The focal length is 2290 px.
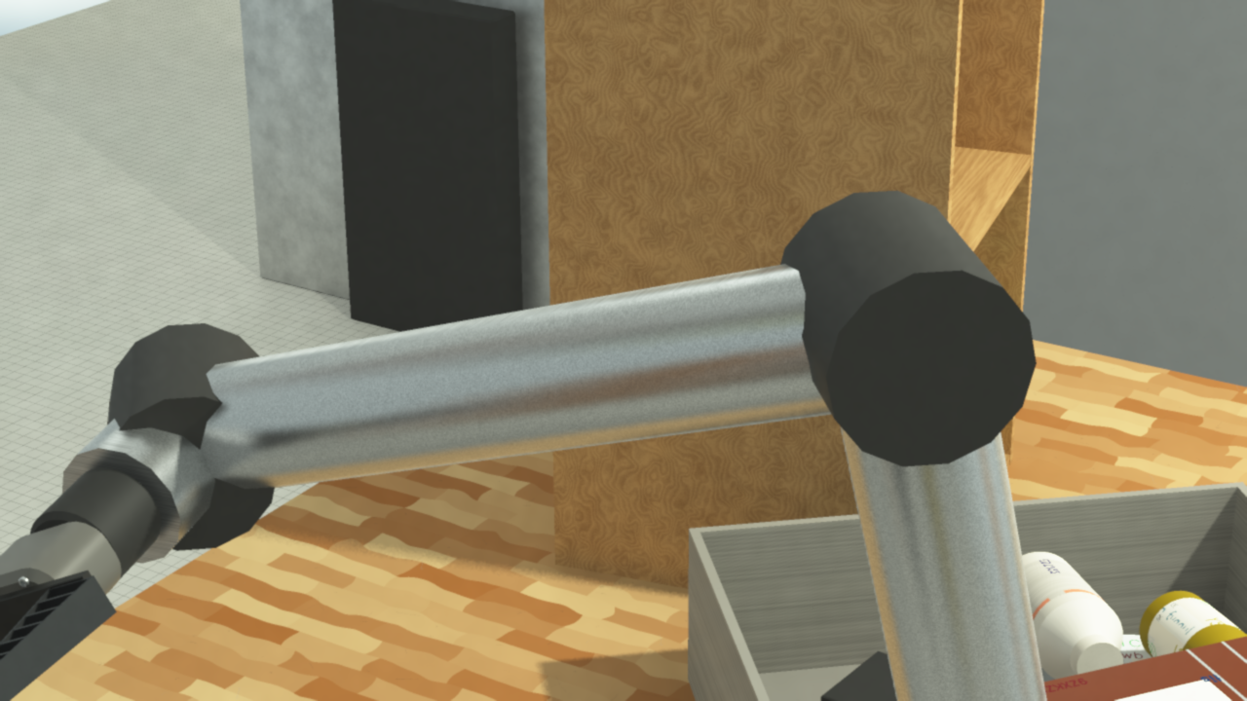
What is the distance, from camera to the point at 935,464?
3.087ft

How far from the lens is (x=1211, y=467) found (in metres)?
1.914

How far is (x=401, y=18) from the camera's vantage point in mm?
4189

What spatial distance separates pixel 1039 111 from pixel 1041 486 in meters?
1.692

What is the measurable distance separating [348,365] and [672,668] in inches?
24.07

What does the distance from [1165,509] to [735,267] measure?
34.9 cm

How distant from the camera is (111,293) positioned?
465.7cm

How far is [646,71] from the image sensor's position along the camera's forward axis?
158.2cm

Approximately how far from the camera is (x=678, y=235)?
1.621 metres

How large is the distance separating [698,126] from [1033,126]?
347mm

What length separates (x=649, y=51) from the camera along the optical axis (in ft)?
5.168

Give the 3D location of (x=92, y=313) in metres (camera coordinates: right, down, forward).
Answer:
(-1.057, -0.075, 4.564)

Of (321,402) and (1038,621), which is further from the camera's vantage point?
(1038,621)

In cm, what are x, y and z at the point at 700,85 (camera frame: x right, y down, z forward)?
(5.3, -18.2, 157.1)

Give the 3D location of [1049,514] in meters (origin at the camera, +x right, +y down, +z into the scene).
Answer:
(0.298, 0.115, 1.604)

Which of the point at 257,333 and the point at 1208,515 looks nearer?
the point at 1208,515

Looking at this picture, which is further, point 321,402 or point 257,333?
point 257,333

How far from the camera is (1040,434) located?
1.973m

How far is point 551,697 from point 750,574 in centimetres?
16.3

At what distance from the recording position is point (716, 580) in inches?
59.16

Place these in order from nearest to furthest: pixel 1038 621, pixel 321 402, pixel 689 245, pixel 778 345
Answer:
pixel 778 345, pixel 321 402, pixel 1038 621, pixel 689 245

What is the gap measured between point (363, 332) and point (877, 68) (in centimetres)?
302.6

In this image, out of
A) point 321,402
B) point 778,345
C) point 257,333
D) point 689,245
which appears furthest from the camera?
point 257,333
